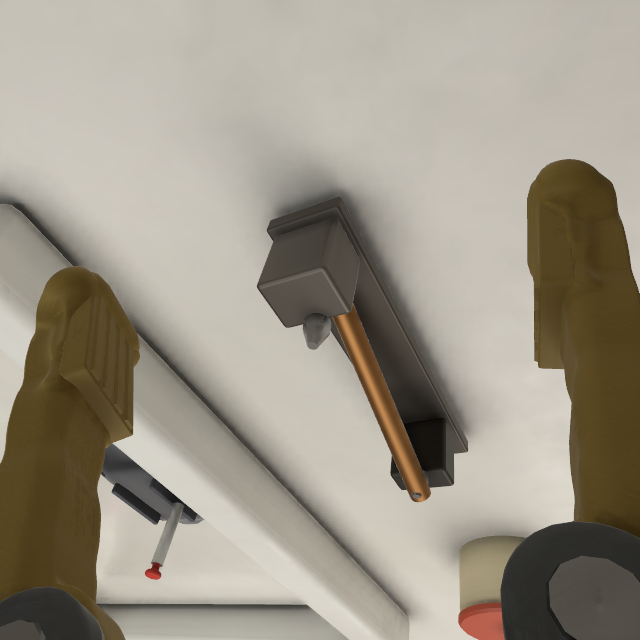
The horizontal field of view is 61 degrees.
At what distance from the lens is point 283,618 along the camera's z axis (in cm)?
84.0

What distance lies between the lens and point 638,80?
0.840 feet

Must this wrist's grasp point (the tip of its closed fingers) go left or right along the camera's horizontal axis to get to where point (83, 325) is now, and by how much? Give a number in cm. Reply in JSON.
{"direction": "left", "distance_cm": 5.0}

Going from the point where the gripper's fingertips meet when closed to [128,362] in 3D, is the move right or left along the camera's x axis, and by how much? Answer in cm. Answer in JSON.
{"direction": "left", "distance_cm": 4.5}

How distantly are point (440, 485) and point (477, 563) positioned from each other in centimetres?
23.9

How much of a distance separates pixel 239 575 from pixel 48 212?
61.8cm

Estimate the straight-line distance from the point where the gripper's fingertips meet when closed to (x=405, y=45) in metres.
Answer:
0.18

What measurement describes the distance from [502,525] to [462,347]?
281mm

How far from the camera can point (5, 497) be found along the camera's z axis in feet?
0.28

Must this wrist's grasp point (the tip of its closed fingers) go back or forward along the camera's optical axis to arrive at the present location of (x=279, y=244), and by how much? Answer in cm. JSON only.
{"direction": "forward", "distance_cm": 18.4}

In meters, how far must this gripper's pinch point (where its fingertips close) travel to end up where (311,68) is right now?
0.18

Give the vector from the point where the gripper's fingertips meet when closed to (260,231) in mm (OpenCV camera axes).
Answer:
(-38, -44, 220)

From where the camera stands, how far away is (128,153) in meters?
0.33

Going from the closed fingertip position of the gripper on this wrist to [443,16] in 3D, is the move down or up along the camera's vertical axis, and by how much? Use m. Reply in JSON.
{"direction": "up", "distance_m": 0.127}

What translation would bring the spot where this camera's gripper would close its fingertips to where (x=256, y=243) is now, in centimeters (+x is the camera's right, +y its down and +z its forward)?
(-4.1, -3.8, 22.8)

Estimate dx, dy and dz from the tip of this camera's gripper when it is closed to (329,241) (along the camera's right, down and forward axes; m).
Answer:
(0.007, -0.029, 0.160)

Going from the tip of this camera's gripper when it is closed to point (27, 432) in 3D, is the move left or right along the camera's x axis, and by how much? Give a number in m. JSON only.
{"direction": "left", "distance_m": 0.051}

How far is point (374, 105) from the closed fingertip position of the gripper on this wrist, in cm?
18.2

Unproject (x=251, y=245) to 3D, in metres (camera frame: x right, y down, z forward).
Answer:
(-0.046, -0.050, 0.365)

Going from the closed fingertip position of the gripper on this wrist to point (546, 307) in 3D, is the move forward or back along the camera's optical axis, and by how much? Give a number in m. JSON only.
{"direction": "back", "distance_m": 0.040}
